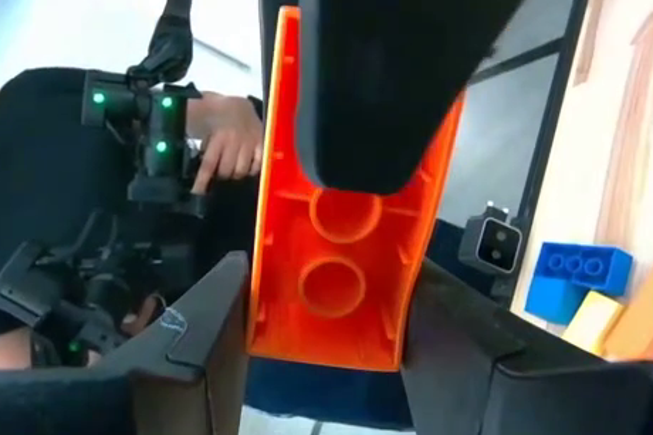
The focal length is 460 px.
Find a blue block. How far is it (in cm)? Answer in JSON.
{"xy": [592, 265], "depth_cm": 35.0}
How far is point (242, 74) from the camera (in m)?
3.920
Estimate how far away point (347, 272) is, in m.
0.086
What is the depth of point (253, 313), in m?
0.087
